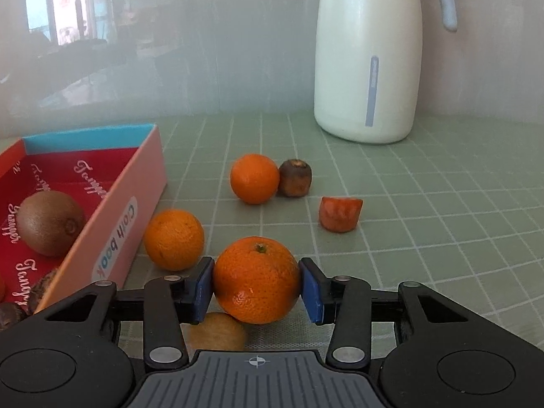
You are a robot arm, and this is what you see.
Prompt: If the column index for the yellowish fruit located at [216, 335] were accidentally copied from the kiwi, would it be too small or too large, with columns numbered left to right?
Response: too small

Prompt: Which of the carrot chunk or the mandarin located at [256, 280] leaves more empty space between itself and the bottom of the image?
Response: the carrot chunk

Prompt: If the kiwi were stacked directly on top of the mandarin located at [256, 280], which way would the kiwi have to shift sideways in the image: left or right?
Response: right

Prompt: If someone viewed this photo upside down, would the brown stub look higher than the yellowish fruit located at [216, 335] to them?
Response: no

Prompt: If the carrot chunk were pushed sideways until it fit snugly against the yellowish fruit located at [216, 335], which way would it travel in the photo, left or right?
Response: left

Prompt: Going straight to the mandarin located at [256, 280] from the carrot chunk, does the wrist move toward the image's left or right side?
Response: left

